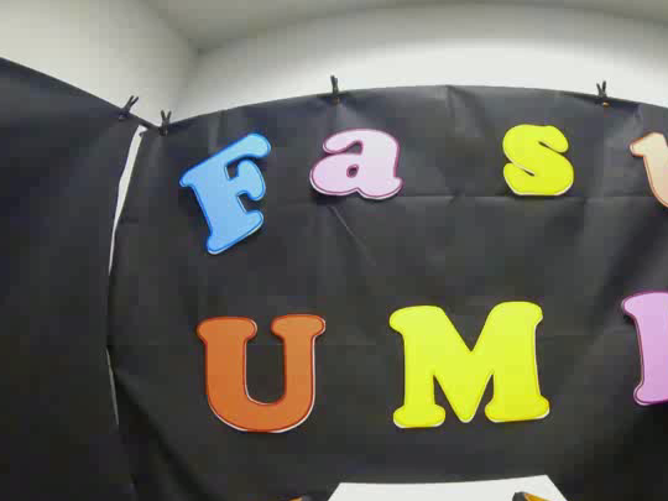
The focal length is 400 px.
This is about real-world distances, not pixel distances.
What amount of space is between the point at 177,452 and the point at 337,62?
1.367 m

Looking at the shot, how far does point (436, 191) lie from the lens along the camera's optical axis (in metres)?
0.902

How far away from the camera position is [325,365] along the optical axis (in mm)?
808

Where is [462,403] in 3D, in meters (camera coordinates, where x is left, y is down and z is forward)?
(-0.261, 0.359, 0.729)

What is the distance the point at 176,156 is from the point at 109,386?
722 millimetres

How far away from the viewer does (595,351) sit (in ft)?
2.258

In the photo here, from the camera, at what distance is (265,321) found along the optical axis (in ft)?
2.856

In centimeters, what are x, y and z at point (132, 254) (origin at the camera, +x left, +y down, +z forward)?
(53.9, -1.8, 96.8)

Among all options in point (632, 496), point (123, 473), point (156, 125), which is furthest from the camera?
point (156, 125)

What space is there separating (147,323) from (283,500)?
0.573 metres

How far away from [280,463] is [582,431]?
674mm

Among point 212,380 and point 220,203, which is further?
point 220,203

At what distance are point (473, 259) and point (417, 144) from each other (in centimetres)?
36.5

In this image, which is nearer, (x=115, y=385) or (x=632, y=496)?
(x=632, y=496)

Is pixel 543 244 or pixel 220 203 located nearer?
pixel 543 244

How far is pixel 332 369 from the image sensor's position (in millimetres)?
803

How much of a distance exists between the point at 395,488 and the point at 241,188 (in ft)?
2.774

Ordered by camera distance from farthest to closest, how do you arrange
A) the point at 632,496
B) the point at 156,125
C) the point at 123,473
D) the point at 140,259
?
the point at 156,125
the point at 140,259
the point at 123,473
the point at 632,496

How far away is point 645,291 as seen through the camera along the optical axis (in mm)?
699

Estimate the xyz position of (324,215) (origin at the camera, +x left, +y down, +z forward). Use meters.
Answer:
(0.023, -0.092, 0.924)

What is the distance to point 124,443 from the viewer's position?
0.779 meters

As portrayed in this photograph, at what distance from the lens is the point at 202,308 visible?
0.907 meters

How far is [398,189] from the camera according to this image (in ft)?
3.019
